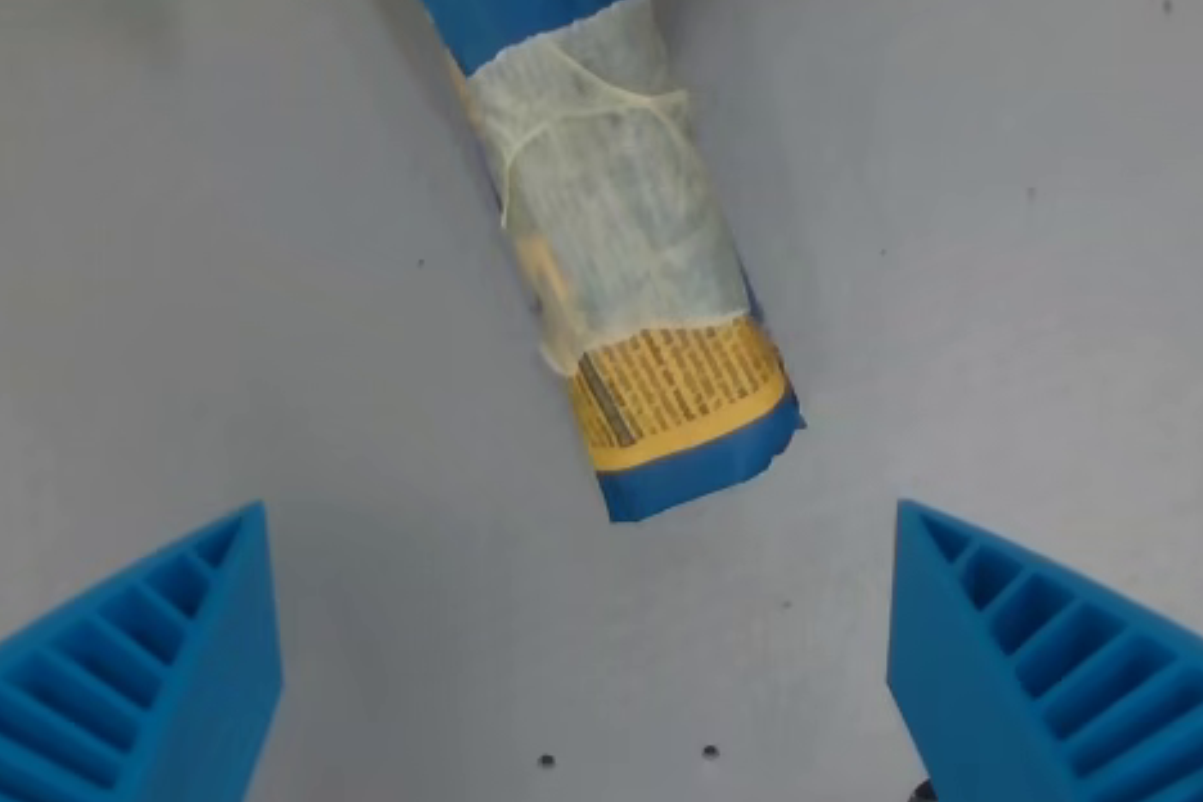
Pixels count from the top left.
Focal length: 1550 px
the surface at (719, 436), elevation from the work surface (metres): 0.02
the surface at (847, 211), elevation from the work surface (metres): 0.00
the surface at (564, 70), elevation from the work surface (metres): 0.03
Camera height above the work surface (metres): 0.29
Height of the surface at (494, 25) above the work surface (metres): 0.03
